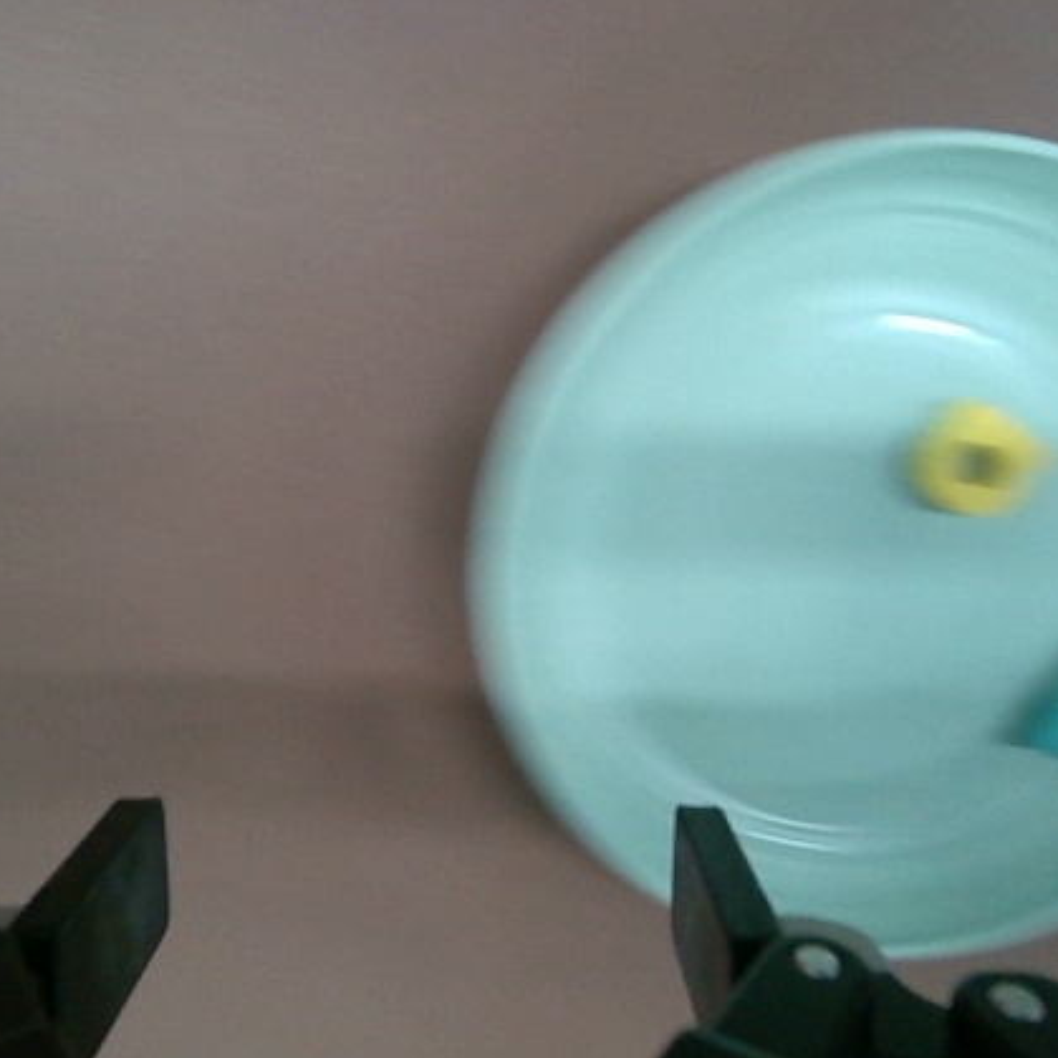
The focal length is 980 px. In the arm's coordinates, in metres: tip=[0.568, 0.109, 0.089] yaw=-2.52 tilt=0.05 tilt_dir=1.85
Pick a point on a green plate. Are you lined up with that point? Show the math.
Green plate: pixel (728, 614)
Where the gripper would land: (451, 651)
Offset right in the picture ≈ 0.071 m
Offset up in the picture ≈ 0.011 m
Picture right, in the arm's axes = (cos(yaw), sin(yaw)) = (cos(-2.52), sin(-2.52)) = (-0.813, -0.582)
Picture up, in the arm's axes = (-sin(yaw), cos(yaw)) = (0.582, -0.813)
Move = offset right * picture right + offset up * picture up = 0.071 * (-0.813, -0.582) + 0.011 * (0.582, -0.813) = (-0.051, -0.050) m
Target = tip + move = (0.568, 0.109) + (-0.051, -0.050) = (0.517, 0.059) m
Distance to move = sqrt((-0.051)^2 + (-0.050)^2) = 0.071 m
Lined up (within 0.02 m)? 0.071 >= 0.02, so no
